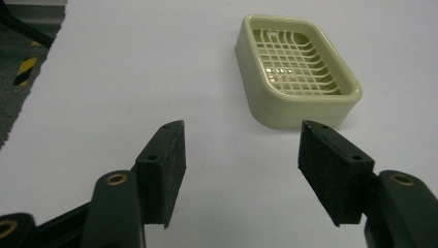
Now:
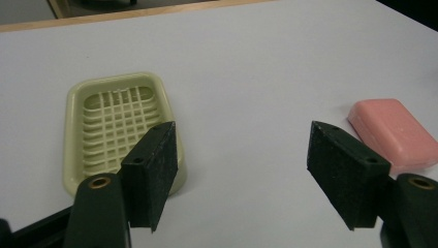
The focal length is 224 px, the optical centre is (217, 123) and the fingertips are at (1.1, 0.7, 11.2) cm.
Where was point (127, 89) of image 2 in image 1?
[284, 31]
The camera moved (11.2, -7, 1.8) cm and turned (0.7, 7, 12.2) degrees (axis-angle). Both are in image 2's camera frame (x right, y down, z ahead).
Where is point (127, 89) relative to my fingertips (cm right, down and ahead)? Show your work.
Same point in image 1: (284, 31)
Lens distortion: small
With the camera's turn undone = (284, 31) rotated by (-0.7, -7, -12.2) degrees = (235, 27)
Shift in x = 235 - 127 = 108 px
Pixels from centre = 235 - 217 = 18 px
Depth = (focal length · move right - pixels from centre · move ahead) / shift = (224 · 11.2 - 18 · 1.8) / 108 = (2508.8 - 32.4) / 108 = 2476.4 / 108 = 22.9 cm
Right of the camera = (x - centre x) · depth / focal length = (127 - 217) · 22.9 / 224 = -9.2 cm
Down from the camera = (y - centre y) · depth / focal length = (89 - 123) · 22.9 / 224 = -3.5 cm
From the fingertips = (right, down, depth) - fingertips = (-9.2, -3.5, 22.9) - (1.1, 0.7, 11.2) = (-10.3, -4.2, 11.7) cm
Would closing now pinch that exact spot? no
